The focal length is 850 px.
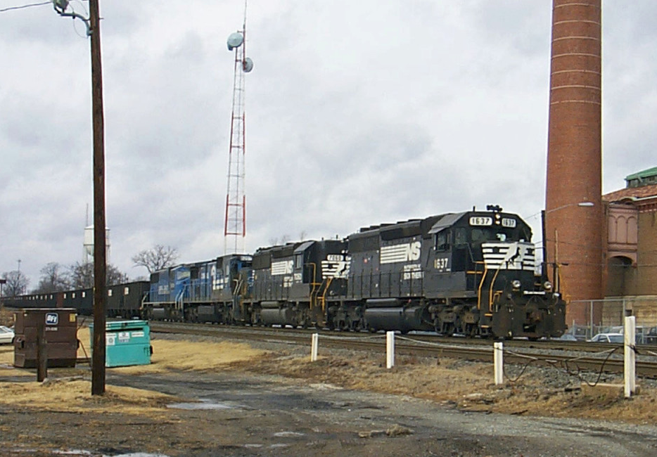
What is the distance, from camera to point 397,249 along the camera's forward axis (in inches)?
1249

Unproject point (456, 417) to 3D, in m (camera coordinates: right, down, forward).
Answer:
(2.02, 2.97, 13.28)

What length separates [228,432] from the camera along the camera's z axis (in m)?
11.7

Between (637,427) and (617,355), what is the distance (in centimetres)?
933

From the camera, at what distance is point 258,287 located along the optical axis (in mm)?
44251

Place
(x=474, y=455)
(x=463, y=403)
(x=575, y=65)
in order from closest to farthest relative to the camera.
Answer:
(x=474, y=455), (x=463, y=403), (x=575, y=65)

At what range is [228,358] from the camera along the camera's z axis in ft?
85.0

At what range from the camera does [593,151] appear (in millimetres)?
50684

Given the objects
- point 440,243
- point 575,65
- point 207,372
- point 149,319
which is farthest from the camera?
point 149,319

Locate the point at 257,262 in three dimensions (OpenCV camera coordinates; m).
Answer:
(-3.79, 1.83, 45.26)

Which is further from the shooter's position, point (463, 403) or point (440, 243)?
point (440, 243)

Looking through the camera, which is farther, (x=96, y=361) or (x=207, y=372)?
(x=207, y=372)

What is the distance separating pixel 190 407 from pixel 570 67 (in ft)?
137

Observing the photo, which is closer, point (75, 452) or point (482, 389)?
point (75, 452)

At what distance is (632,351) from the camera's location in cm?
1331

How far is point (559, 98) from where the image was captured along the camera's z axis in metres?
51.0

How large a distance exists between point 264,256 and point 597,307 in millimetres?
20880

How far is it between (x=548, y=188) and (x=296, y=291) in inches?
808

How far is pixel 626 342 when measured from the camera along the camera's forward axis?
1361 cm

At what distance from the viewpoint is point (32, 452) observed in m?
9.49

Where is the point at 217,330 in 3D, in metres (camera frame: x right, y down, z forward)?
(-5.19, 4.73, 39.33)

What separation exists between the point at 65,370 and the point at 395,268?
1287 cm

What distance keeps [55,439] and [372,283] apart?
75.6 feet
